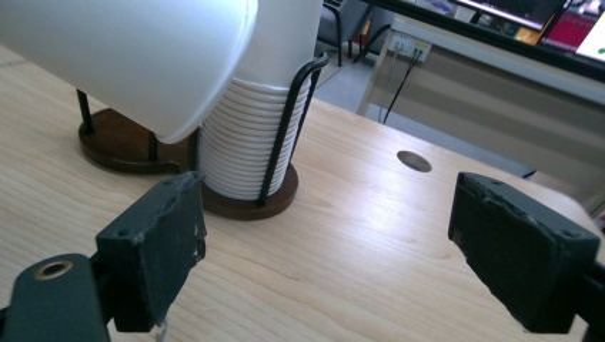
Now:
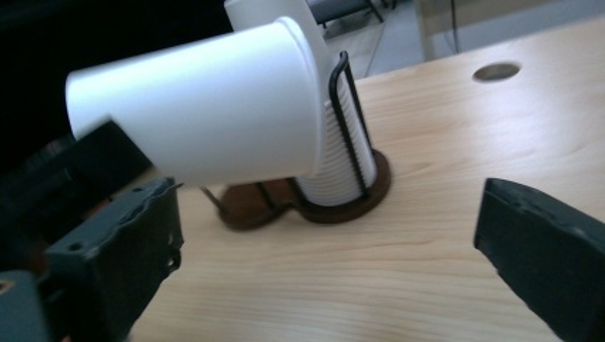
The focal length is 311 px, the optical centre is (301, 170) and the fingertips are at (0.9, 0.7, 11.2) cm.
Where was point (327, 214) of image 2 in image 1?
[211, 200]
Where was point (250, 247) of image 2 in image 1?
[98, 188]
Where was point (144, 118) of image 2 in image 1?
out of view
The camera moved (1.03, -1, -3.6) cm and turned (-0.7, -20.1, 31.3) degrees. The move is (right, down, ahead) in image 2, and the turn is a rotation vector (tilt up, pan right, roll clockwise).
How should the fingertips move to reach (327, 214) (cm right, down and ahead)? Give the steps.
Same point in image 1: (211, 200)
Lens distortion: small
Corrected for the turn = (211, 200) rotated by (0.7, 20.1, -31.3) degrees = (344, 208)
Shift in x = 344 - 327 = 17 px
Pixels from centre = 344 - 301 = 43 px
Depth = (focal length * move right - pixels from centre * move ahead) / shift = (311 * 1.03 - 43 * (-3.6)) / 17 = (320.33 - (-154.8)) / 17 = 475.13 / 17 = 27.9 cm
Right of the camera = (x - centre x) * depth / focal length = (327 - 301) * 27.9 / 311 = 2.3 cm
Down from the camera = (y - centre y) * depth / focal length = (214 - 170) * 27.9 / 311 = 3.9 cm
From the fingertips = (right, down, depth) - fingertips = (2.3, 3.9, 27.9) - (0.9, 0.7, 11.2) = (1.4, 3.2, 16.7) cm
Is that point where the fingertips would close? no
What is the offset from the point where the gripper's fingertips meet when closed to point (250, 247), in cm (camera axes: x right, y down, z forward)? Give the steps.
Same point in image 1: (98, 188)
Lens distortion: small
Corrected for the turn = (98, 188) rotated by (0.7, 20.1, -31.3) degrees = (256, 245)
Shift in x = 256 - 250 = 6 px, too small to triangulate
Depth ≈ 31.0 cm
Right of the camera = (x - centre x) * depth / focal length = (250 - 301) * 31.0 / 311 = -5.1 cm
Down from the camera = (y - centre y) * depth / focal length = (247 - 170) * 31.0 / 311 = 7.7 cm
From the fingertips = (right, down, depth) - fingertips = (-5.1, 7.7, 31.0) - (0.9, 0.7, 11.2) = (-6.0, 7.0, 19.8) cm
Is that point where the fingertips would close? no
